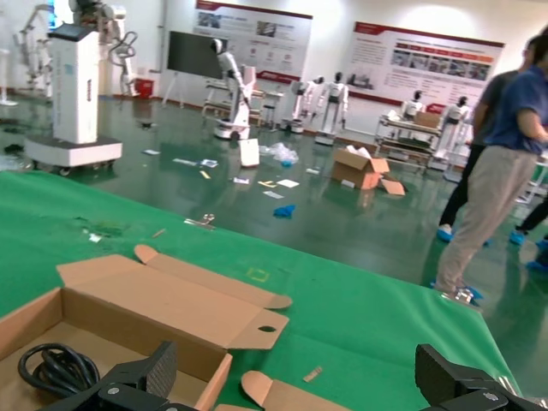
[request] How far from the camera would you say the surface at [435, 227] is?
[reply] 355 cm.
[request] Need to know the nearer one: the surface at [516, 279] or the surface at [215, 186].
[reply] The surface at [516, 279].
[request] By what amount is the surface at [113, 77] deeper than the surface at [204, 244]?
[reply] 557 cm.
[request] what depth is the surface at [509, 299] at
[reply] 234 cm.
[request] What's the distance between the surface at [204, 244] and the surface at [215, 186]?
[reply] 274 cm.
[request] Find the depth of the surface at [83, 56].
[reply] 265 cm.
